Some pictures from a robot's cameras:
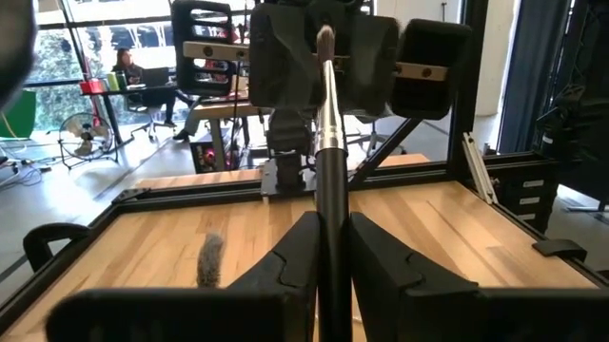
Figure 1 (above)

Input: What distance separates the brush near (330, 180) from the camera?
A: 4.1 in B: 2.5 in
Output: A
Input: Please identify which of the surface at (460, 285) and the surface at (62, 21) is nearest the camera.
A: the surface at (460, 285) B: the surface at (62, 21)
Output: A
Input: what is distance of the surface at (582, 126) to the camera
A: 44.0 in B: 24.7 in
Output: B
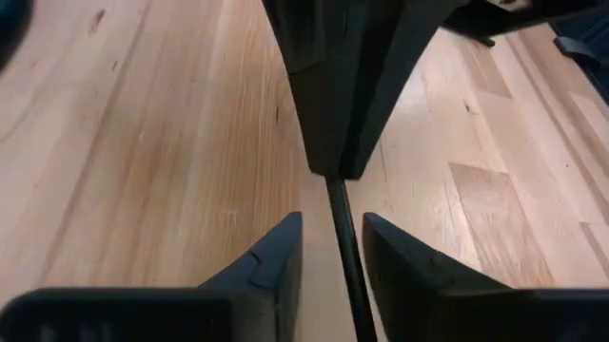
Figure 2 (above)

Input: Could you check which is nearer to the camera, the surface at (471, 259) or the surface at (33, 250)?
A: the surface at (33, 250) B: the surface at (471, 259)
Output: A
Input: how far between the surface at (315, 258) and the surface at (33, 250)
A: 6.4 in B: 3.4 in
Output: B
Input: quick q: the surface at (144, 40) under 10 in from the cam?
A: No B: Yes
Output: B
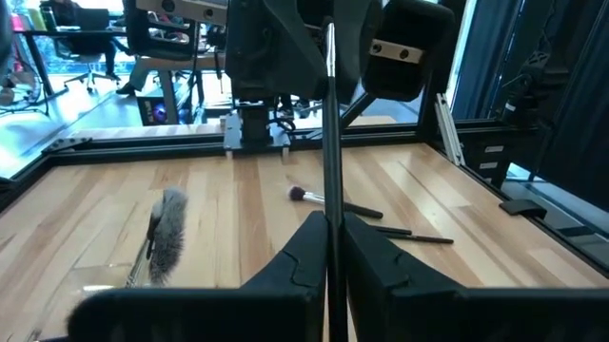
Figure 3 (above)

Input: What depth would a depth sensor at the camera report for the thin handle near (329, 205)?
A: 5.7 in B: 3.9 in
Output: B
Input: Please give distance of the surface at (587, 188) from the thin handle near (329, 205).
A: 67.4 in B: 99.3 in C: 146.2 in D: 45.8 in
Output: B
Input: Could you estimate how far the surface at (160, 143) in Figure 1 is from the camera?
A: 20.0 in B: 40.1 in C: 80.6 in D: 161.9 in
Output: D
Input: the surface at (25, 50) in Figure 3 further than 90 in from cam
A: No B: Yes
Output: B
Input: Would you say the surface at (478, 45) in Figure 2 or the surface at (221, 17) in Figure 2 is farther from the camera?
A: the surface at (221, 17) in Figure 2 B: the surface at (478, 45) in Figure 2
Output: B
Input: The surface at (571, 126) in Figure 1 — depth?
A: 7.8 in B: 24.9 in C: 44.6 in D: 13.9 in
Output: B
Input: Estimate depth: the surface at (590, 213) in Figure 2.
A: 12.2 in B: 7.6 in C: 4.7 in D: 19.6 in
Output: B
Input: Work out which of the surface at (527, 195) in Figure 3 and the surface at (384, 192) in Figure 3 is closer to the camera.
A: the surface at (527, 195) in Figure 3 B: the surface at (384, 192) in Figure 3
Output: B
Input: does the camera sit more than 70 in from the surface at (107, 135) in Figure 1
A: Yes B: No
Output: A
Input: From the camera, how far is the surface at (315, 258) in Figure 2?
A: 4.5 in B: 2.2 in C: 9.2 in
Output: A
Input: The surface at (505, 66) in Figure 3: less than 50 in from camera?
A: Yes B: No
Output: B
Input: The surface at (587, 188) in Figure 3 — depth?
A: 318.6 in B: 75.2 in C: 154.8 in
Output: B
